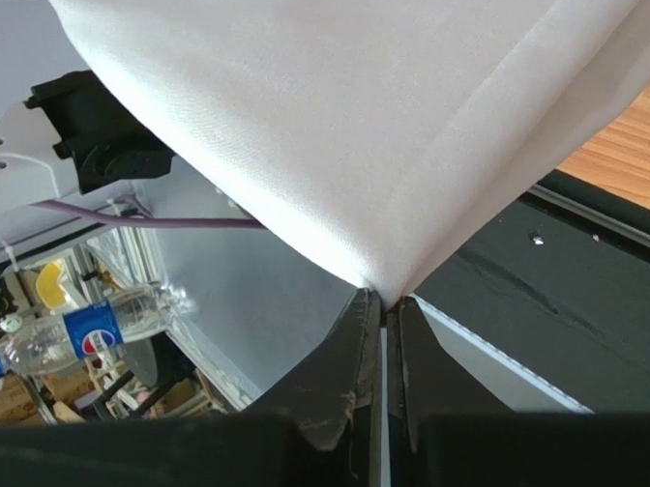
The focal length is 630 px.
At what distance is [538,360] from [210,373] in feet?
2.358

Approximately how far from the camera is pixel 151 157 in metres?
0.522

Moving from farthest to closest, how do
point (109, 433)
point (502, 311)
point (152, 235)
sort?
point (152, 235)
point (502, 311)
point (109, 433)

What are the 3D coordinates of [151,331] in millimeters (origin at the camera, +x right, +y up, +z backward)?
(-257, -132, -975)

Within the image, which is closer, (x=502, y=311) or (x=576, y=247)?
(x=576, y=247)

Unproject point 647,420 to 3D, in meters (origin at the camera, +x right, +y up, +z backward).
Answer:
(0.018, -0.010, -0.032)

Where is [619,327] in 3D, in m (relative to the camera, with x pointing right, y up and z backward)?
(0.159, -0.045, -0.322)

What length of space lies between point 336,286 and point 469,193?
16.13 inches

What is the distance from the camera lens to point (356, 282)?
0.476ft

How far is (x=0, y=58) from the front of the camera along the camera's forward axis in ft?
2.445

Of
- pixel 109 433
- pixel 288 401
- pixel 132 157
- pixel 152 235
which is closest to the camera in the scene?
pixel 109 433

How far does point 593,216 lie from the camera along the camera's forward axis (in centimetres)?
31.0

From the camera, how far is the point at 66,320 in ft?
3.094

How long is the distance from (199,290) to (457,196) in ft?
2.516

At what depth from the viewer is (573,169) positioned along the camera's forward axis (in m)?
0.306

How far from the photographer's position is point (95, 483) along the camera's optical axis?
3.4 cm

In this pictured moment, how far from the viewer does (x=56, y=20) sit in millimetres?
764

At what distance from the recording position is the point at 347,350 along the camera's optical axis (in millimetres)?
102

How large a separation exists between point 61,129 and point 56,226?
42.5cm

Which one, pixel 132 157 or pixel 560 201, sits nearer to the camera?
pixel 560 201

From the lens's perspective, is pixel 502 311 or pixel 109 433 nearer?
pixel 109 433

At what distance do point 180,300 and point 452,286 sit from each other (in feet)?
2.064
